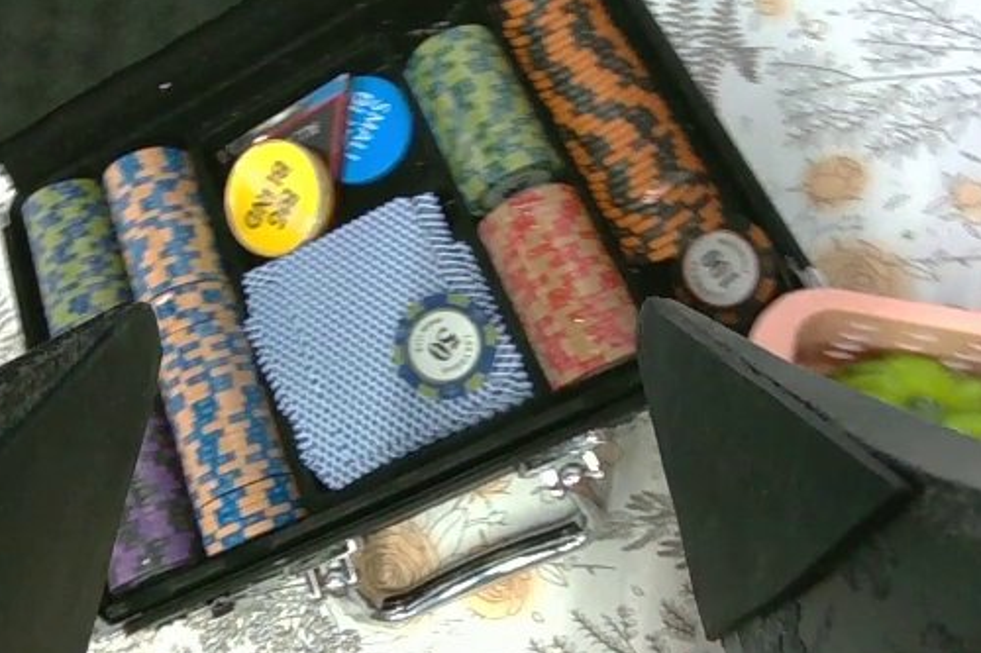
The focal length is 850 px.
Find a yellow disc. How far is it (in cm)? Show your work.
Position in the image: (279, 189)
Endpoints: (278, 140), (278, 255)
Size in pixels = 255 - 140 = 115 px
Actual size ≈ 5.0 cm
Depth = focal length * actual size / size in pixels = 850 * 5.0 / 115 = 37.0 cm
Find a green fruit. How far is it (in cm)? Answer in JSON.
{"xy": [962, 402], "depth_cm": 23.4}
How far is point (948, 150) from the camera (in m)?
0.31
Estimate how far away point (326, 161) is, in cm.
36.8
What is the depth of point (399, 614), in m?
0.32
